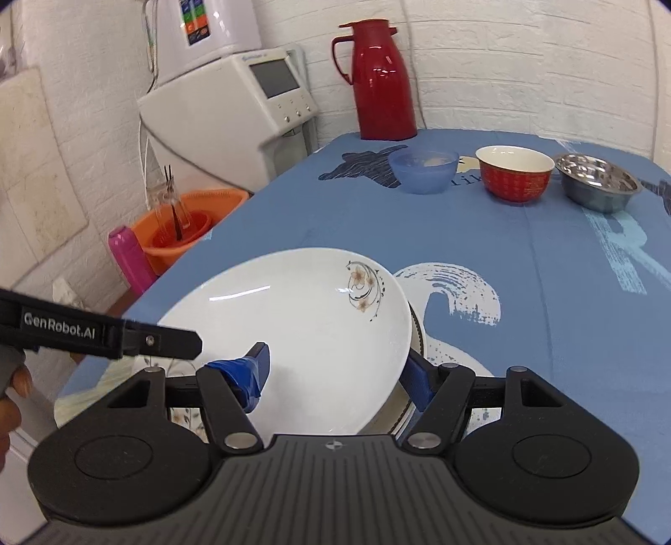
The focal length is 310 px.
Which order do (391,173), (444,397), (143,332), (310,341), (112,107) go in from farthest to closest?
1. (112,107)
2. (391,173)
3. (310,341)
4. (143,332)
5. (444,397)

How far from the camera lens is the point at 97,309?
727mm

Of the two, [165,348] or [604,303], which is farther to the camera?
[604,303]

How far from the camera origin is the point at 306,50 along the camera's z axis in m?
0.686

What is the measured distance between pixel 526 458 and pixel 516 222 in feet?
1.086

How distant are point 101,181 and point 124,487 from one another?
0.991 meters

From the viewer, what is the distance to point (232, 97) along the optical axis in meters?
0.596

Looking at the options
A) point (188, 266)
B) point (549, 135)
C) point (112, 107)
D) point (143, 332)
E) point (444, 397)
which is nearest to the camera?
point (444, 397)

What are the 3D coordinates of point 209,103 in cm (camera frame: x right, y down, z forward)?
(-29.9, -40.3, 62.1)

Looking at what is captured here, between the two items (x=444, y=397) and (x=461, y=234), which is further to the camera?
(x=461, y=234)

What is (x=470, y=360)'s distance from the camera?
19.5 cm

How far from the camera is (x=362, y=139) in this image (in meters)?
0.693

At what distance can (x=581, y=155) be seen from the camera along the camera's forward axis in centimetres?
34.1

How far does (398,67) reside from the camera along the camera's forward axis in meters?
0.579

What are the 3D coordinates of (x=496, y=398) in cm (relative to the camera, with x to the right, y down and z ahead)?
(4.7, 3.7, 7.8)

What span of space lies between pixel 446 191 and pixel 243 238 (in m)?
0.279

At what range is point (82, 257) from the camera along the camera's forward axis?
67.7 cm

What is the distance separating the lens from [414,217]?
359 millimetres

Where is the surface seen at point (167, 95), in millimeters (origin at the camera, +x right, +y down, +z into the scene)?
(-440, -466, 636)

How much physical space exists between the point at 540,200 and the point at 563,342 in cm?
24.1

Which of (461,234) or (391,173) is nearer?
(461,234)

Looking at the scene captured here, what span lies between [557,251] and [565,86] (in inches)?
22.78

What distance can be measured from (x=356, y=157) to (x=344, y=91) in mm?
296
